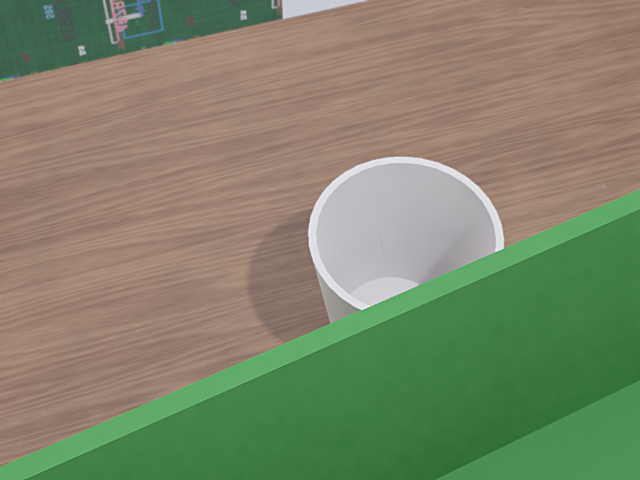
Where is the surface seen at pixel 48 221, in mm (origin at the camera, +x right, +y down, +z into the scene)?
(-130, -9, 539)

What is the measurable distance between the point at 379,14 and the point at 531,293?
29.7 cm

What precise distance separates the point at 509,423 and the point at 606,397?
0.197ft

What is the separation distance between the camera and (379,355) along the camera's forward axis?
13.29 inches

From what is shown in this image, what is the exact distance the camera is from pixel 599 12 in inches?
24.36

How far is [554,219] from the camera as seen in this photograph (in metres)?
0.544

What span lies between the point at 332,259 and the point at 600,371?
12.0 cm

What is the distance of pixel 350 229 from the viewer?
48.5cm

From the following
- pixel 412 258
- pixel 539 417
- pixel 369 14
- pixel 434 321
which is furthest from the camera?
pixel 369 14

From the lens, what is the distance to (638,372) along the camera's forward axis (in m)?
0.485

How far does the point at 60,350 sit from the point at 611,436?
24.3 cm

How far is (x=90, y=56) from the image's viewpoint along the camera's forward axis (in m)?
1.442

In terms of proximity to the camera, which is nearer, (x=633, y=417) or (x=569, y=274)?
(x=569, y=274)

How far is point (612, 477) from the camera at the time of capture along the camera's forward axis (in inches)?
18.55

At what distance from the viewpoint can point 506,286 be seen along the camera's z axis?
0.341 m

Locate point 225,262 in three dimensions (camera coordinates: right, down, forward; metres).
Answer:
(-0.044, 0.011, 0.528)

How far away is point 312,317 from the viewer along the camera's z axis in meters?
0.513

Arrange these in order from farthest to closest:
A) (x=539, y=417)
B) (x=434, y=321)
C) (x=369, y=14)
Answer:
(x=369, y=14)
(x=539, y=417)
(x=434, y=321)

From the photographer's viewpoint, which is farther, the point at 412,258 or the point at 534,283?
the point at 412,258

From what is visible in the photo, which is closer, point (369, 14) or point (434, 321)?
point (434, 321)

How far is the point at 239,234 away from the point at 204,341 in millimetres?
59

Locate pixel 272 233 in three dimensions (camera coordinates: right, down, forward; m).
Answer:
(-0.023, -0.003, 0.538)

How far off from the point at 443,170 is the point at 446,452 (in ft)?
0.374
